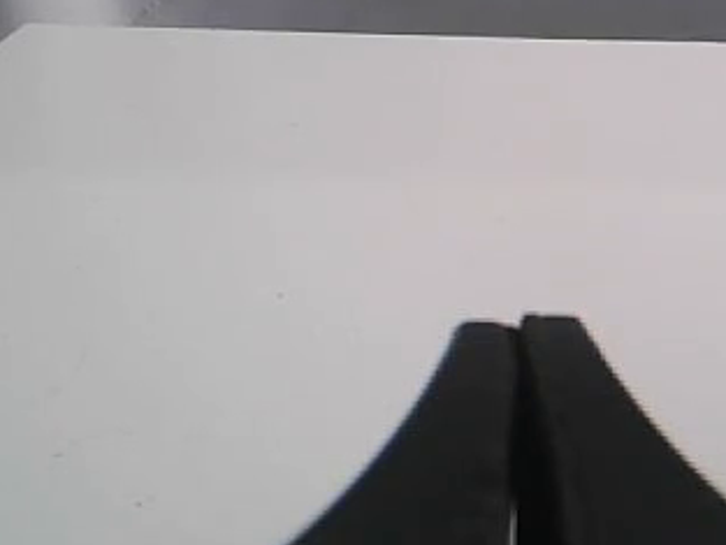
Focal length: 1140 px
is pixel x=200, y=325 closer than 13 inches to the camera
(yes/no)

No.

Nearer to camera: pixel x=400, y=253, or pixel x=587, y=93?

pixel x=400, y=253

Estimate the distance from the camera to pixel x=356, y=137. In inches, please. Just the number.

22.5

depth of pixel x=202, y=107 relative to pixel x=358, y=393, how much more
In inches, please. Just the number.

7.8

Report the depth value at pixel x=342, y=323. In inches, please. Just the number.

17.6

What distance separates pixel x=358, y=393 from pixel x=342, y=323 in inches? Just the number.

1.6

Measure pixel x=400, y=253 to pixel x=587, y=93, straight line. In inches, please. Just the number.

6.7

Pixel x=200, y=325 to pixel x=356, y=137, how far in inches? Just the number.

6.1

